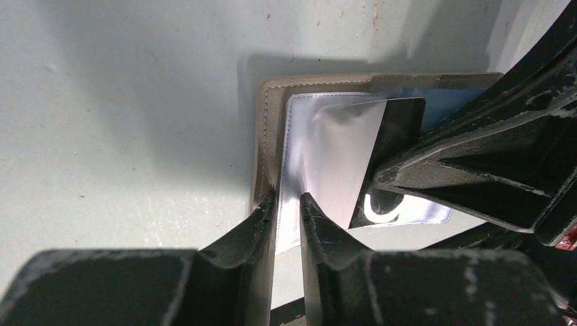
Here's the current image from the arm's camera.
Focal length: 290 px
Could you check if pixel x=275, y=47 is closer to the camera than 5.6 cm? no
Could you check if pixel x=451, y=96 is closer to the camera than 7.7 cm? no
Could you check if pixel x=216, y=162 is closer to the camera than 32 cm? yes
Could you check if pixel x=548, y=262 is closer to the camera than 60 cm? yes
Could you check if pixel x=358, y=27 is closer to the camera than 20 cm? yes
